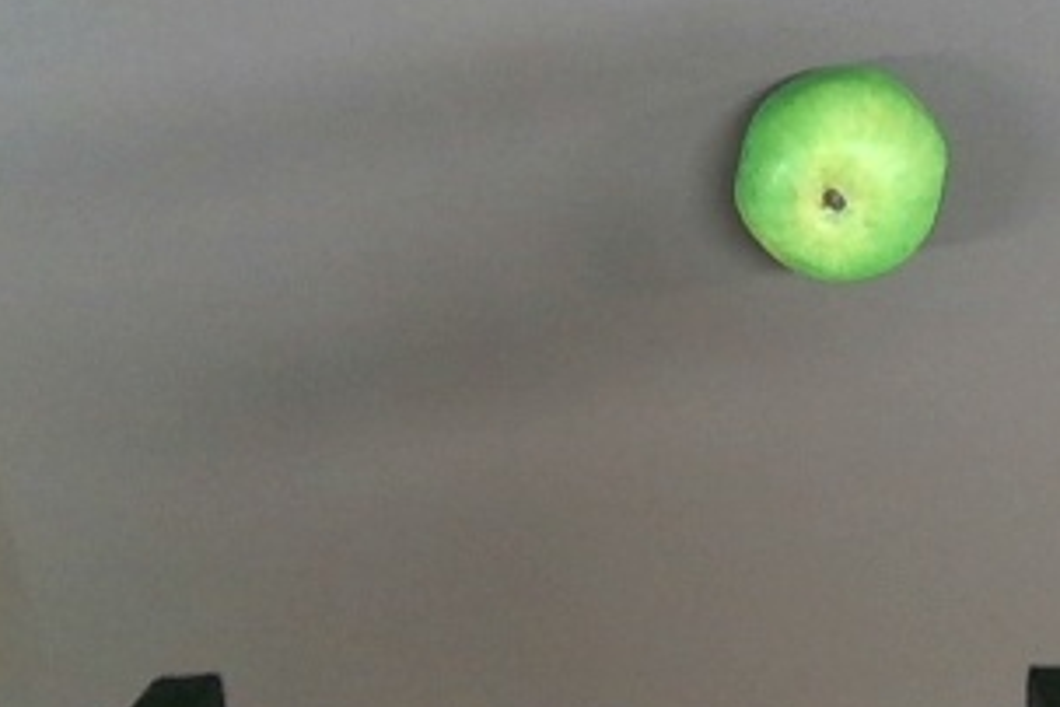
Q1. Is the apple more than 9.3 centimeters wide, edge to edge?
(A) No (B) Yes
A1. (A)

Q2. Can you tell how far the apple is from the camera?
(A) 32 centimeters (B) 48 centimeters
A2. (B)

